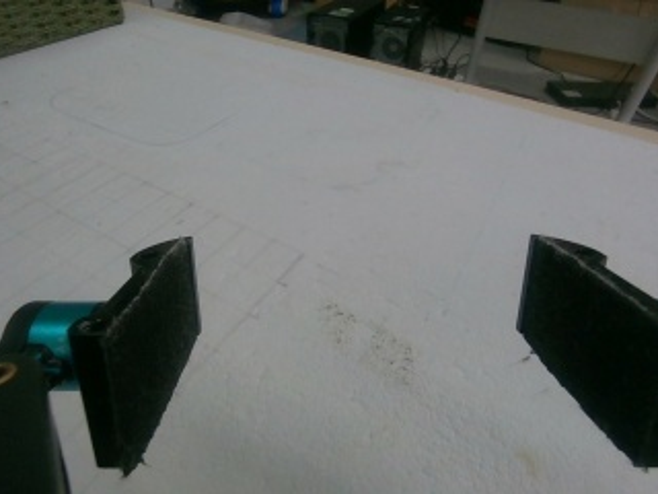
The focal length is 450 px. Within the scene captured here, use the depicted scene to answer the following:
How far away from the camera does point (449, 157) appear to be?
1.052ft

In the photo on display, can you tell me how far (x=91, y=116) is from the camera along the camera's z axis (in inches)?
13.27

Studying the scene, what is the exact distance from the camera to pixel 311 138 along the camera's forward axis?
12.96 inches

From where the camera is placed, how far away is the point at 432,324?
0.209 meters

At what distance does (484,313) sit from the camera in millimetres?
215

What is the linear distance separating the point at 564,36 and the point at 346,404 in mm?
1855

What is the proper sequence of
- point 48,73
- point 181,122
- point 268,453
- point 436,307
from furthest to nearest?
1. point 48,73
2. point 181,122
3. point 436,307
4. point 268,453

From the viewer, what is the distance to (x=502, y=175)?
0.308 metres

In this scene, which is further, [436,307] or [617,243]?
[617,243]

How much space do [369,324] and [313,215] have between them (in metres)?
0.083

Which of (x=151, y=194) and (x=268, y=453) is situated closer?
(x=268, y=453)

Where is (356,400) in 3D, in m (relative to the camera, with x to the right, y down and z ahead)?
(0.011, 0.061, 0.177)

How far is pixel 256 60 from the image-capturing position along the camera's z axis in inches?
17.29

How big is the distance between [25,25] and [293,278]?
0.411 meters

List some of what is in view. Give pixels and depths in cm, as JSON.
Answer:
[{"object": "brown speckled stain", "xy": [371, 334], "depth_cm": 20.1}]

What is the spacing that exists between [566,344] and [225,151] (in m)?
0.265

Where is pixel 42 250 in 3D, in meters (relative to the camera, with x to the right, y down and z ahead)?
(-0.150, 0.002, 0.226)

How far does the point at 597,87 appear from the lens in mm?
2030
